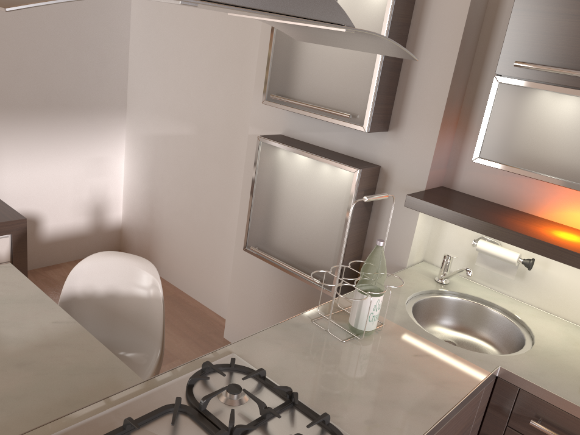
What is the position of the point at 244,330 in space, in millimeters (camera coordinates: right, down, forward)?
(-262, 653, 3112)

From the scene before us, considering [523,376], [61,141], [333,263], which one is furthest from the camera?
[61,141]

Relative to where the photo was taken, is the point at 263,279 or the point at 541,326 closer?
the point at 541,326

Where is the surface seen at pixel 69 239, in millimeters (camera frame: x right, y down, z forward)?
(-1572, 159, 3835)

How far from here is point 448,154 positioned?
227cm

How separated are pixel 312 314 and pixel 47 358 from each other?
2.77 ft

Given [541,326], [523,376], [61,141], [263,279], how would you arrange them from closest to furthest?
[523,376], [541,326], [263,279], [61,141]

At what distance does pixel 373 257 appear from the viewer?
65.5 inches

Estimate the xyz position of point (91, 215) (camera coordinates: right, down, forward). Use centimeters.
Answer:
(-144, -1, 390)

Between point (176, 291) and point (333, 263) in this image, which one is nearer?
point (333, 263)

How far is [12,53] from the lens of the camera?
125 inches

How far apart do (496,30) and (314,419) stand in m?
1.61

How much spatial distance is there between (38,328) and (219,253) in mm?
1686

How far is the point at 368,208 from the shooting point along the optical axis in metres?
2.38

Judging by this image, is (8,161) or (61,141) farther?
(61,141)

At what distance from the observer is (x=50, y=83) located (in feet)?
11.1

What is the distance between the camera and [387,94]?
7.20 ft

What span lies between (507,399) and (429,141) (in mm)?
1007

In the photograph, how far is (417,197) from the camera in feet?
6.85

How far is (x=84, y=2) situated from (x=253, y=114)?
4.86 feet

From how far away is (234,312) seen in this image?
10.3 feet

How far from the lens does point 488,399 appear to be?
1.72 m

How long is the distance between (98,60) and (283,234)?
194 centimetres
